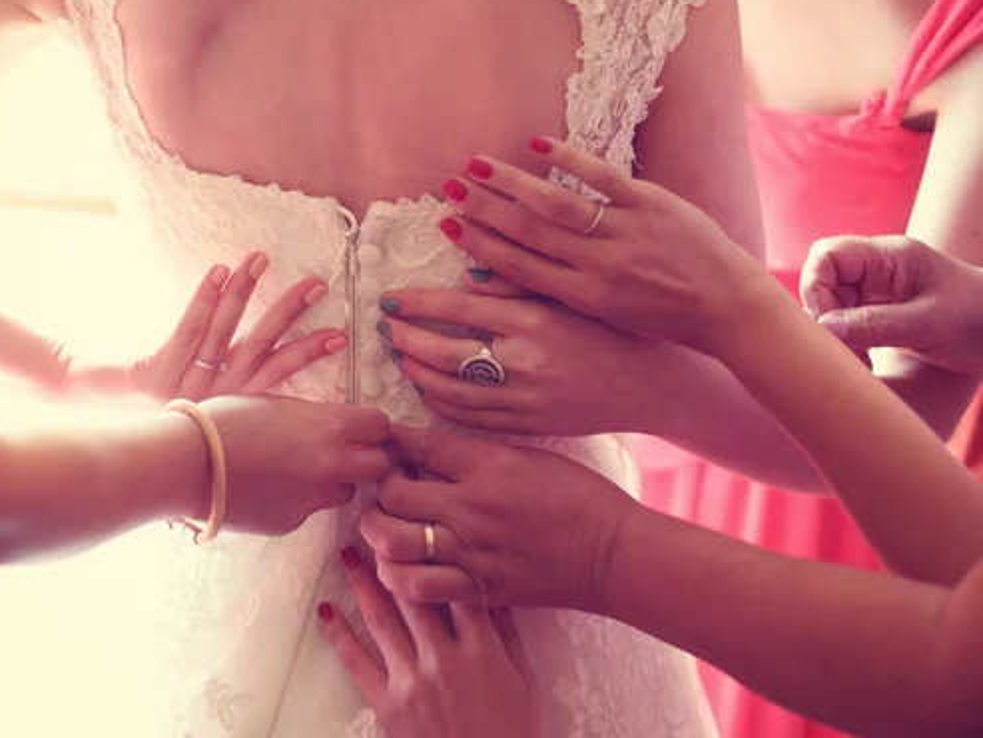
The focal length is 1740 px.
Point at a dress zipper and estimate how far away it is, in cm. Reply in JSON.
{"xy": [351, 304], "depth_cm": 91.5}
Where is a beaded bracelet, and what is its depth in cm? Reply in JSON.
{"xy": [216, 473], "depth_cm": 82.9}
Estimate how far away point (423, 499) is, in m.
0.89
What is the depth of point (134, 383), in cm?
98.4
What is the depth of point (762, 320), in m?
0.88
